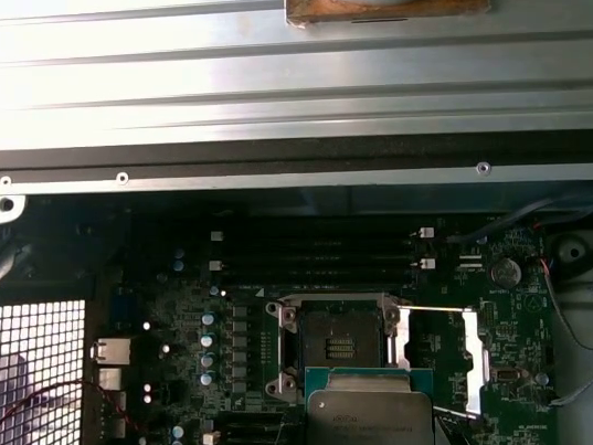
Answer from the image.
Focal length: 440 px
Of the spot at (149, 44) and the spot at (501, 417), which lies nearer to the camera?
The spot at (501, 417)
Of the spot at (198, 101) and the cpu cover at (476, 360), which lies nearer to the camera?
The cpu cover at (476, 360)
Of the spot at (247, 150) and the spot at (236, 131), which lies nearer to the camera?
The spot at (247, 150)
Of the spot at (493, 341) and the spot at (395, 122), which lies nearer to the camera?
The spot at (493, 341)
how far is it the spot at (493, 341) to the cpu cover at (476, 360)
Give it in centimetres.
~1.7 centimetres
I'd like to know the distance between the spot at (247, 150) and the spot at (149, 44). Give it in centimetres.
~25.0 centimetres
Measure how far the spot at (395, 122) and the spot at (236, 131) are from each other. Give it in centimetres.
~12.3 centimetres
